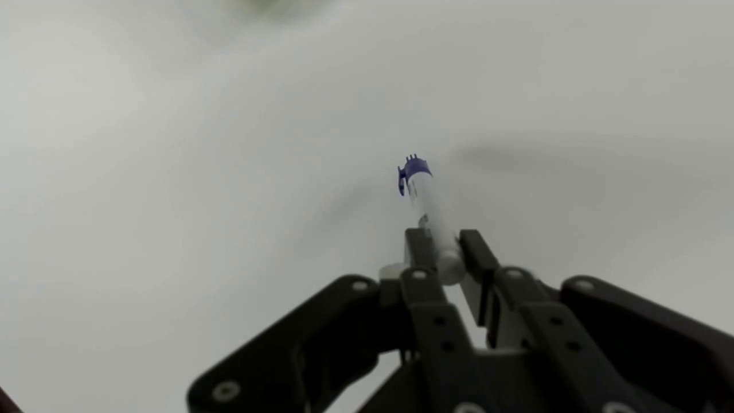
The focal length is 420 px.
**distance the spot at pixel x=577, y=256 and the spot at pixel x=456, y=254
Report lengths in cm. Use a full sentence.**
The vector from the spot at pixel x=577, y=256 to the spot at pixel x=456, y=254 has a length of 23 centimeters.

**At what distance from the camera does the spot at pixel x=456, y=254 appear in cm? Use a full sentence.**
Looking through the camera, the spot at pixel x=456, y=254 is about 16 centimeters away.

**Find which of the spot at pixel x=447, y=281 and the spot at pixel x=696, y=90 lies farther from the camera. Use a full sentence.**
Of the spot at pixel x=447, y=281 and the spot at pixel x=696, y=90, the more remote from the camera is the spot at pixel x=696, y=90.

**Depth of the spot at pixel x=305, y=290 from the viewer in cm? Use a full sentence.**
The camera is separated from the spot at pixel x=305, y=290 by 36 centimeters.

**how far away is the spot at pixel x=447, y=281 from the spot at pixel x=659, y=92
Report lengths in cm. Use a full sentence.**
The Euclidean distance from the spot at pixel x=659, y=92 to the spot at pixel x=447, y=281 measures 25 centimeters.

